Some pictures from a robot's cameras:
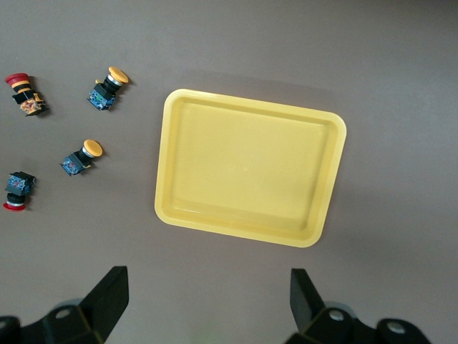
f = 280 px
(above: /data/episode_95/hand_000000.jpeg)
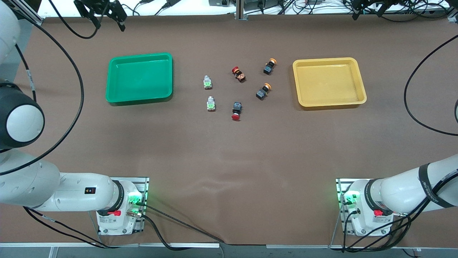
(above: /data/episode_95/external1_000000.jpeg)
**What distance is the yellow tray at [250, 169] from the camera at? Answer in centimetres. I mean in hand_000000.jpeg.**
55.0

